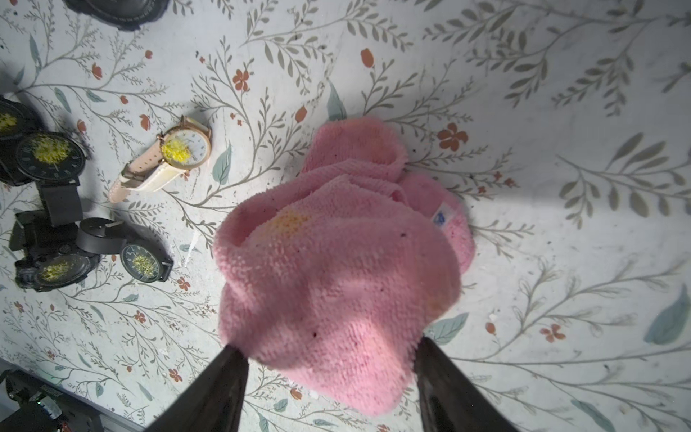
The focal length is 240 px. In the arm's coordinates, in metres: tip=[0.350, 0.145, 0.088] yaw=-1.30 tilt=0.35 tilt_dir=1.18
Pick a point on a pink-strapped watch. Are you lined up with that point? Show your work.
Pink-strapped watch: at (181, 150)
Going straight down, the gripper lands at: (368, 260)
Offset right in the image ≈ -0.131 m
Offset up in the image ≈ 0.069 m
Image right, in the arm's axes = (cos(yaw), sin(yaw)) = (cos(-1.30), sin(-1.30)) = (0.267, -0.964)
Image up, in the arm's axes = (-sin(yaw), cos(yaw)) = (0.964, 0.267)
Move = offset right × image right + offset up × image up = -0.131 × (0.267, -0.964) + 0.069 × (0.964, 0.267) = (0.032, 0.145) m
Goal = tip + move = (0.350, 0.145) + (0.032, 0.145) = (0.382, 0.290) m
Distance to move = √(0.032² + 0.145²) = 0.148 m
Lined up (within 0.02 m)? 0.148 ≥ 0.02, so no
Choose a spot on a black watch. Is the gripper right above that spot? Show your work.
Black watch: at (104, 236)
Going straight down, the gripper lands at: (368, 260)
Offset right in the image ≈ -0.230 m
Offset up in the image ≈ -0.001 m
Image right, in the arm's axes = (cos(yaw), sin(yaw)) = (cos(-1.30), sin(-1.30)) = (0.267, -0.964)
Image up, in the arm's axes = (-sin(yaw), cos(yaw)) = (0.964, 0.267)
Move = offset right × image right + offset up × image up = -0.230 × (0.267, -0.964) + (-0.001) × (0.964, 0.267) = (-0.062, 0.221) m
Goal = tip + move = (0.350, 0.145) + (-0.062, 0.221) = (0.288, 0.366) m
Distance to move = √((-0.062)² + 0.221²) = 0.230 m
Lined up (within 0.02 m)? 0.230 ≥ 0.02, so no
